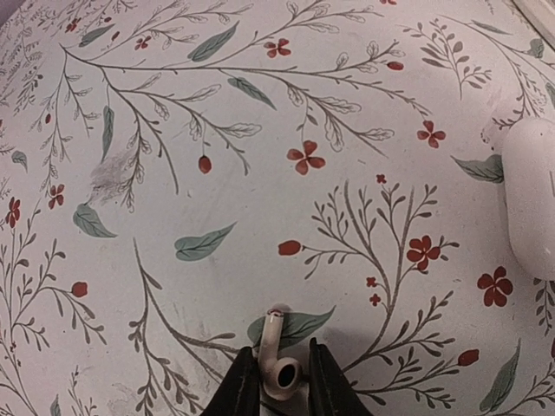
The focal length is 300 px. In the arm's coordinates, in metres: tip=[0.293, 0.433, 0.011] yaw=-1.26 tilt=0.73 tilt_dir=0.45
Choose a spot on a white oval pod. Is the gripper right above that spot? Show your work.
White oval pod: at (531, 195)
Spot straight below the gripper: (282, 357)
Offset right in the image ≈ 0.094 m
Offset up in the image ≈ 0.048 m
Image right, in the arm's axes = (cos(yaw), sin(yaw)) = (cos(-1.26), sin(-1.26)) = (0.306, -0.952)
Image up, in the arm's axes = (-sin(yaw), cos(yaw)) = (0.952, 0.306)
Move = offset right × image right + offset up × image up = 0.094 × (0.306, -0.952) + 0.048 × (0.952, 0.306) = (0.074, -0.075) m
Goal = tip + move = (0.293, 0.433) + (0.074, -0.075) = (0.367, 0.358) m
Distance to move = √(0.074² + (-0.075)²) = 0.105 m
Lined up (within 0.02 m)? 0.105 ≥ 0.02, so no
